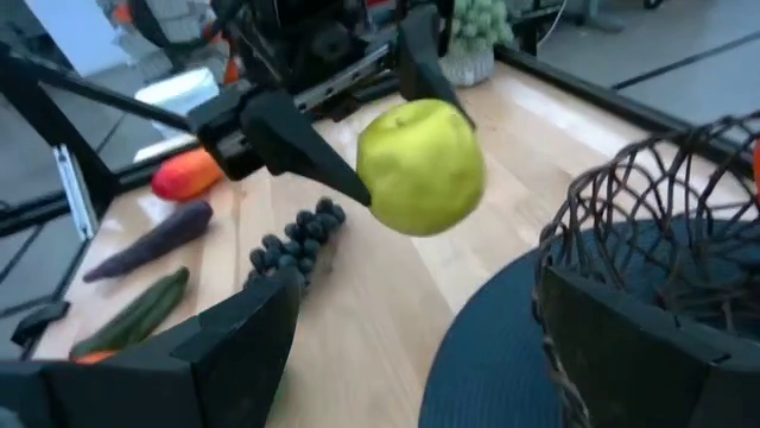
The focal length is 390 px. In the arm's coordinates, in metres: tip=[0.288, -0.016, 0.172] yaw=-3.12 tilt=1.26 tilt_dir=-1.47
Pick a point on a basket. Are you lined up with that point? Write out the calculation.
Basket: at (647, 289)
Spot straight below the gripper: below the picture
Offset right in the picture ≈ 0.146 m
Offset up in the picture ≈ 0.114 m
Picture right, in the arm's axes = (cos(yaw), sin(yaw)) = (cos(-3.12), sin(-3.12)) = (-1.000, -0.022)
Picture up, in the arm's axes = (-sin(yaw), cos(yaw)) = (0.022, -1.000)
Move = offset right · picture right + offset up · picture up = 0.146 · (-1.000, -0.022) + 0.114 · (0.022, -1.000) = (-0.143, -0.117) m
New position = tip + move = (0.288, -0.016) + (-0.143, -0.117) = (0.145, -0.133) m
Length of the move = √((-0.143)² + (-0.117)²) = 0.185 m
Lined up (within 0.02 m)? 0.185 ≥ 0.02, so no
